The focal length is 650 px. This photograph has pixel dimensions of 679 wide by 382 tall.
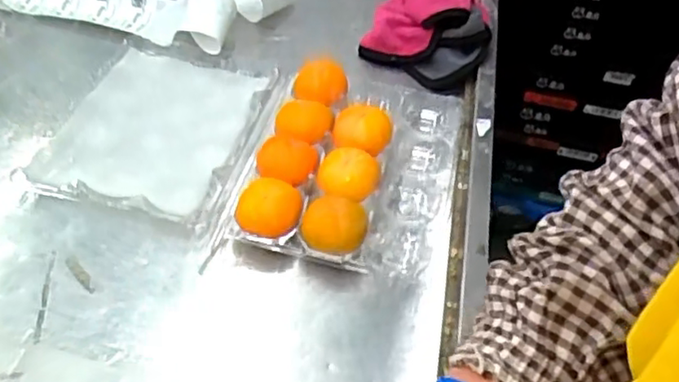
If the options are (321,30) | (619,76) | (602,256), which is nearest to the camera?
(602,256)

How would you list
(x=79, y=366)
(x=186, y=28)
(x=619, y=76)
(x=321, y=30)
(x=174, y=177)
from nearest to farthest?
(x=79, y=366)
(x=174, y=177)
(x=186, y=28)
(x=321, y=30)
(x=619, y=76)

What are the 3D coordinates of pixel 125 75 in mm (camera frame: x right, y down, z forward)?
(-205, -111, 615)

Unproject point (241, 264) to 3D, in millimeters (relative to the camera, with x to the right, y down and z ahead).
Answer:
(-78, 58, 519)

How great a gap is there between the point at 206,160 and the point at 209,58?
13.4 cm

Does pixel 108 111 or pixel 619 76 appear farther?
pixel 619 76

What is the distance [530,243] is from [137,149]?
35.7 centimetres

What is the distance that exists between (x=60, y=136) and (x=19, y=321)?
168 millimetres

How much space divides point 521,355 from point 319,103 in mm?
334

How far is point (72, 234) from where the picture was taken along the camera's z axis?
0.505 metres

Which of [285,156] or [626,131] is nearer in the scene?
[626,131]

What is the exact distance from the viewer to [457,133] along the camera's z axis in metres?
0.610

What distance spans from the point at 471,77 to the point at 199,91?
0.274m

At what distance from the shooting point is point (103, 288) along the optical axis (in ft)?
1.578

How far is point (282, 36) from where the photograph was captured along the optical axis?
706 mm

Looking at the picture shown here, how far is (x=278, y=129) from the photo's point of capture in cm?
55.8

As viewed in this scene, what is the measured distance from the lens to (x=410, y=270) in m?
0.524

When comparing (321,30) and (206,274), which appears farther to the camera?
(321,30)

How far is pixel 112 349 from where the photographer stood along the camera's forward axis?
1.430ft

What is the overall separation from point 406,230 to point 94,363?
0.253 metres

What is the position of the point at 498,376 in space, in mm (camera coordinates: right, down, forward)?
(77, 90, 317)

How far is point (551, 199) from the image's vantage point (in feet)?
4.670

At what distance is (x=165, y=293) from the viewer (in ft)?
1.586
